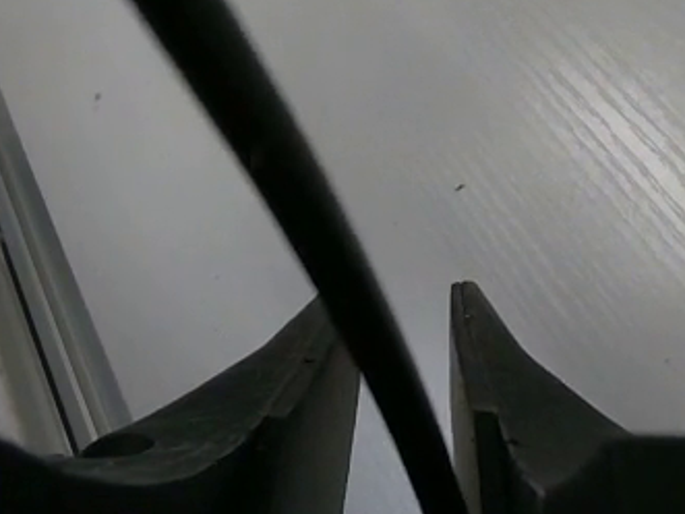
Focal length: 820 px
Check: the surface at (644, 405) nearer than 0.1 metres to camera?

no

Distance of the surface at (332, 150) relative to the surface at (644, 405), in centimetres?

About 13.3 centimetres.

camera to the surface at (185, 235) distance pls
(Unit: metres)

The depth is 0.308 metres.

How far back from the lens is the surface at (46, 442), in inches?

Depth: 12.6 inches.

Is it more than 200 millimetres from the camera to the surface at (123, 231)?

yes

